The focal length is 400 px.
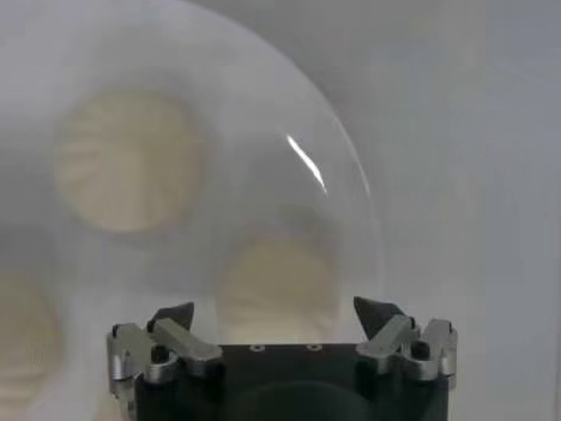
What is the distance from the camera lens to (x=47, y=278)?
0.701 ft

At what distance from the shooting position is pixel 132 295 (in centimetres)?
23.1

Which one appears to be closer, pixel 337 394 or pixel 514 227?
pixel 337 394

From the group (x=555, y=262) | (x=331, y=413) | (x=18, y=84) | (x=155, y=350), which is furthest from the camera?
(x=555, y=262)

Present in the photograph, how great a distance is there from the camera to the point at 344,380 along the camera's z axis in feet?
0.478

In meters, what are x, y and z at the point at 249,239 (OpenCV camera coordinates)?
(-0.020, 0.019, 0.256)

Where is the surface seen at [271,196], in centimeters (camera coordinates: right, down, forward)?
(-0.6, -0.9, 26.1)

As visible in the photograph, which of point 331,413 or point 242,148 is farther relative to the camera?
point 242,148

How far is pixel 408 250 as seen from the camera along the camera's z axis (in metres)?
0.307

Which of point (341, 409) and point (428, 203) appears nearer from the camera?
point (341, 409)

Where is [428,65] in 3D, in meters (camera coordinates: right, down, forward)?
(0.116, -0.114, 0.318)

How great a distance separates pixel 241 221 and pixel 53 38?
14.7cm

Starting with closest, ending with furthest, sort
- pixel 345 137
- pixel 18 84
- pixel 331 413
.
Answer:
pixel 331 413 < pixel 18 84 < pixel 345 137

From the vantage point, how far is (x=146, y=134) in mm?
232

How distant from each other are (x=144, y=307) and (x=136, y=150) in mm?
94

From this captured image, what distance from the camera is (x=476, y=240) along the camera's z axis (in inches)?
13.13

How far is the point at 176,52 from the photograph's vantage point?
231 mm

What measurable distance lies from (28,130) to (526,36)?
0.400 meters

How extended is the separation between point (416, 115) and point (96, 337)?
0.274m

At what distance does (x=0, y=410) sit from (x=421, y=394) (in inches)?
8.53

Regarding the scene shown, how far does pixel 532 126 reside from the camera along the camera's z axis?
0.360m

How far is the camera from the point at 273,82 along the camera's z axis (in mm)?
252

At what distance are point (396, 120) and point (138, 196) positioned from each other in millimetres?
197
